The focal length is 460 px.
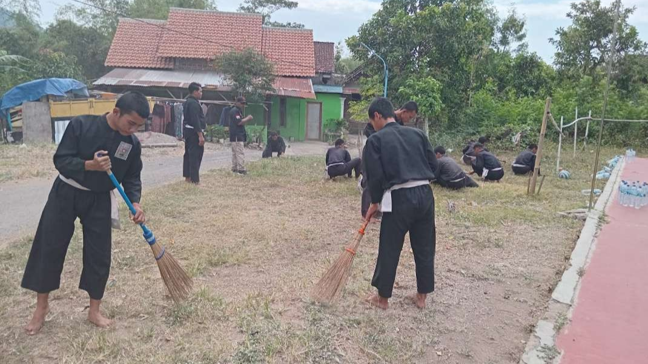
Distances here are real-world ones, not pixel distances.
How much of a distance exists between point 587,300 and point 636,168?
986cm

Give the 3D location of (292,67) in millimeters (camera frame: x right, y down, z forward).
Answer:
(-1444, -5299, 21328)

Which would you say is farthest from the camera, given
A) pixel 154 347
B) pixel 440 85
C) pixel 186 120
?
pixel 440 85

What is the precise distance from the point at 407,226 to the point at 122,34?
21639mm

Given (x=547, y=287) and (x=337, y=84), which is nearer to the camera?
(x=547, y=287)

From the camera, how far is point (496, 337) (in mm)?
3252

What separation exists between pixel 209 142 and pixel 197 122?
9699 millimetres

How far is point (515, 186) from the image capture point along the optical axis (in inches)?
353

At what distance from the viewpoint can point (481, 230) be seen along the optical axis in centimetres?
580

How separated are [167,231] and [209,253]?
37.5 inches

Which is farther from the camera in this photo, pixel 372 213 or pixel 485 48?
pixel 485 48

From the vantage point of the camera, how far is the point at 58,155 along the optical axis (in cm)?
282

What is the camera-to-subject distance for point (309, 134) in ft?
73.9

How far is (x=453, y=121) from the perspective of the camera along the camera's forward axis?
17.3 m

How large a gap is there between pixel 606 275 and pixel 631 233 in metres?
1.99

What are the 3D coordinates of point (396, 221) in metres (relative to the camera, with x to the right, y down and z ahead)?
(0.53, 0.29, 3.36)

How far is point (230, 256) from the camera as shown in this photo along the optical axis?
4.52 metres

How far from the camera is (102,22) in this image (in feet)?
96.0

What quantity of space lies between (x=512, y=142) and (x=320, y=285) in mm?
14818

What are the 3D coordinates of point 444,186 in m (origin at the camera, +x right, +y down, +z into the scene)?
(2.24, 0.09, 8.54)

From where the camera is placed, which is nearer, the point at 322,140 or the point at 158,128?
the point at 158,128

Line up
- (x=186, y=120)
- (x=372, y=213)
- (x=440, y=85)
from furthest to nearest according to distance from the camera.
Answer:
(x=440, y=85)
(x=186, y=120)
(x=372, y=213)

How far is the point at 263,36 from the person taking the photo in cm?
2242
